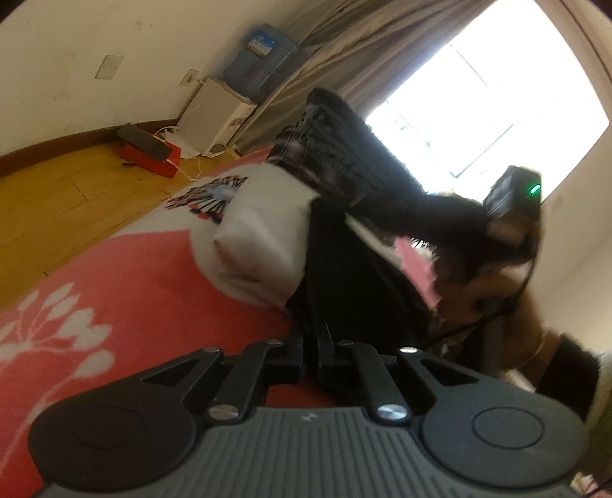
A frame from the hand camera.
Input: What's the depth of the red box @ <151, 155> in this frame (centimetres)? Leave out the unit.
Output: 89.8
Input: How much distance lies between the red box @ <151, 155> and the folded white garment @ <264, 238>, point to point (centimetres)? Leave out the unit.
Output: 98.4
Input: Of the red blanket @ <126, 276> and the folded white garment @ <264, 238>, which has the smaller depth?
Output: red blanket
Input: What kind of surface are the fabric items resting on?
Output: They are resting on a surface covered with red fabric that bears a white leaf pattern.
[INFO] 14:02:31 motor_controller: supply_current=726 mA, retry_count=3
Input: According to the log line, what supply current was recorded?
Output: The recorded supply current was 726 mA.
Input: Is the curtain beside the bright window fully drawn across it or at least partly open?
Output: At least partly open
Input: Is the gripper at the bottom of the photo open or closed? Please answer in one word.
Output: Closed
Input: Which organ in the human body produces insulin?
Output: Insulin is produced by the pancreas.
